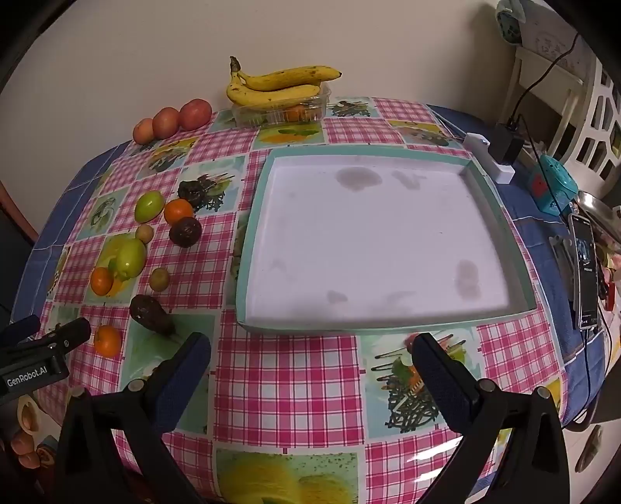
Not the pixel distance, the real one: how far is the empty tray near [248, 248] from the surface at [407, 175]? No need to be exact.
roughly 228 millimeters

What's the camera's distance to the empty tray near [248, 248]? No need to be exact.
roughly 210 millimeters

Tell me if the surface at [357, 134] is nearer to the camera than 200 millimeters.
nope

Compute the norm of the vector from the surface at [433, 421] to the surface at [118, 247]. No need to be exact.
roughly 426 millimeters

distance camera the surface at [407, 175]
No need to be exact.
roughly 285 millimeters

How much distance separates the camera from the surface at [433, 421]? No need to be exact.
roughly 144 millimeters

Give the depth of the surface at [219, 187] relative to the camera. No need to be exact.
roughly 302 millimeters

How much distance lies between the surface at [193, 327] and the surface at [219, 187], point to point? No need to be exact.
roughly 195 millimeters

